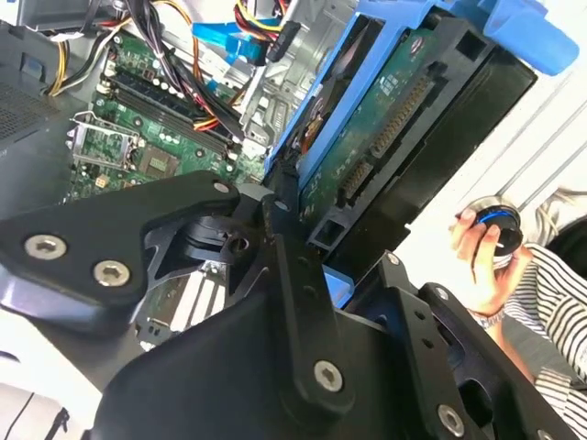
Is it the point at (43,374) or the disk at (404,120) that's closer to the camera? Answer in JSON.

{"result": "point at (43,374)"}

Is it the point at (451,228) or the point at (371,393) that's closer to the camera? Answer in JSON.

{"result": "point at (371,393)"}

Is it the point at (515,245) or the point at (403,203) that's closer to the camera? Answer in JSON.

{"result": "point at (403,203)"}

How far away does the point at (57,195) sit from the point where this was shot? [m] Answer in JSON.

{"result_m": 0.448}

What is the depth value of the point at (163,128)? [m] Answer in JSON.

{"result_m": 0.411}

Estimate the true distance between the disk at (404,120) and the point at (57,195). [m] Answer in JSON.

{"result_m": 0.472}

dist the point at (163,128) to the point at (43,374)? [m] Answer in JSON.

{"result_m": 0.386}

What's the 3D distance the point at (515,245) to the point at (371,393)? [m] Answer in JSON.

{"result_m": 0.451}

